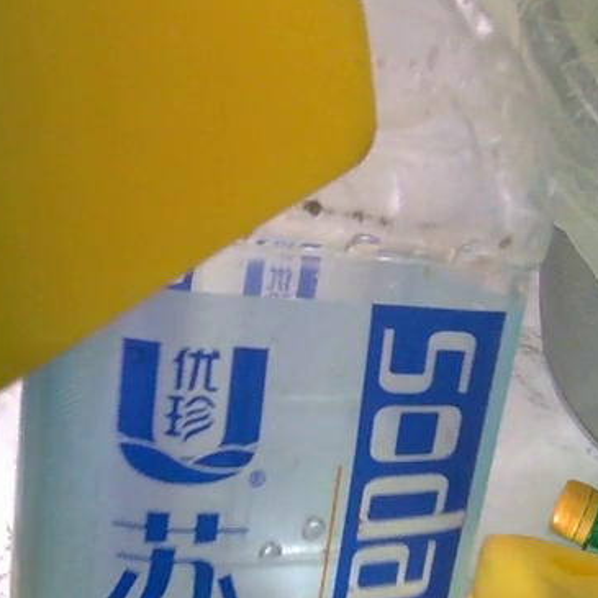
Tell me how much farther the gripper must advance to line up with the yellow cap near (x=579, y=511). No need to be exact. Spell it out.
Eighteen centimetres.

The yellow cap near (x=579, y=511) is on the left or the right of the end effector?
Right.

